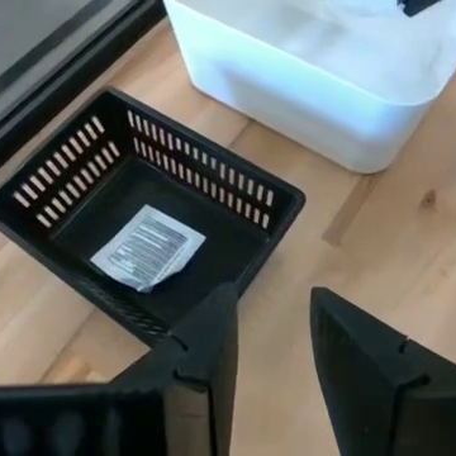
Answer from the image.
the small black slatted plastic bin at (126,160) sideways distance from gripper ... 94 millimetres left
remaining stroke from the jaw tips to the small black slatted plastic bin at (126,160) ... 201 millimetres
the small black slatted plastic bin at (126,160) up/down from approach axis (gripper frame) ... 2 millimetres up
